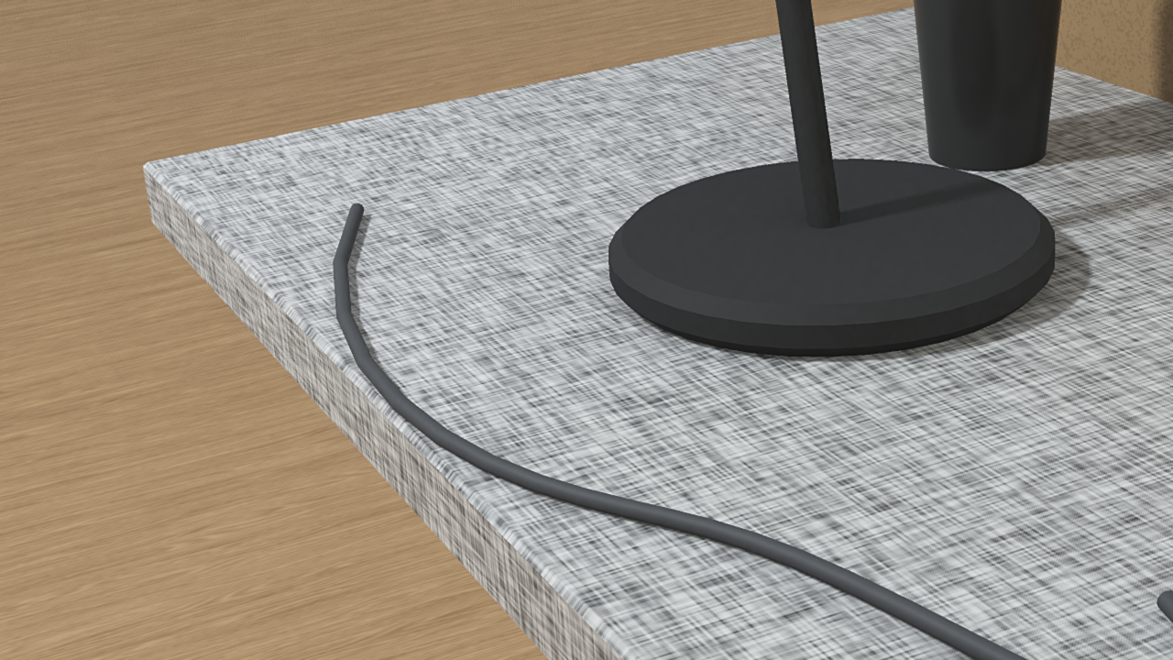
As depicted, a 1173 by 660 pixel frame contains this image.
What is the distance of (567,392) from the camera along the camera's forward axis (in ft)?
2.120

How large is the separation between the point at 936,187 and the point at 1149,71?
0.187m

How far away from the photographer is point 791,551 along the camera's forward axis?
53.3cm

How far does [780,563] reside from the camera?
1.758 feet

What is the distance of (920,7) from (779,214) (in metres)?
0.124

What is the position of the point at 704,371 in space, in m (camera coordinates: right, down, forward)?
(0.037, 0.013, 0.653)

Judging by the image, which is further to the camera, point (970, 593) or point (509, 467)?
point (509, 467)

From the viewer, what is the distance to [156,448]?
231.2 centimetres

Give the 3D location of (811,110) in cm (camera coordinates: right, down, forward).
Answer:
(7.7, -7.5, 70.4)

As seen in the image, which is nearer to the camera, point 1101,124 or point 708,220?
point 708,220

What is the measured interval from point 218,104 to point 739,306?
3.030 meters

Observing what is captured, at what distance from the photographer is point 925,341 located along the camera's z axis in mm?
655

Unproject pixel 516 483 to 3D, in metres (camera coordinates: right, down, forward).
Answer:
(-0.020, 0.044, 0.588)

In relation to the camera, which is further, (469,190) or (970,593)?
(469,190)

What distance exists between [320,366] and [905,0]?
130.80 inches

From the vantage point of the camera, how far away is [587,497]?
571mm

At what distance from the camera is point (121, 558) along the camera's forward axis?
6.822 feet

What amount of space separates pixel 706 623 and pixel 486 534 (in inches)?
3.54

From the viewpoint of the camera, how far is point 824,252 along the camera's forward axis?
0.692 m

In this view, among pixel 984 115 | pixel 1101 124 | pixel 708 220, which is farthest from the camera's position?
pixel 1101 124

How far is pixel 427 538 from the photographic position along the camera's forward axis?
2071 millimetres

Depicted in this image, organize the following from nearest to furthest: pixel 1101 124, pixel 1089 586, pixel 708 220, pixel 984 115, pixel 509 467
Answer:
pixel 1089 586, pixel 509 467, pixel 708 220, pixel 984 115, pixel 1101 124

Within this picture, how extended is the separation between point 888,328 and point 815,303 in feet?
0.079
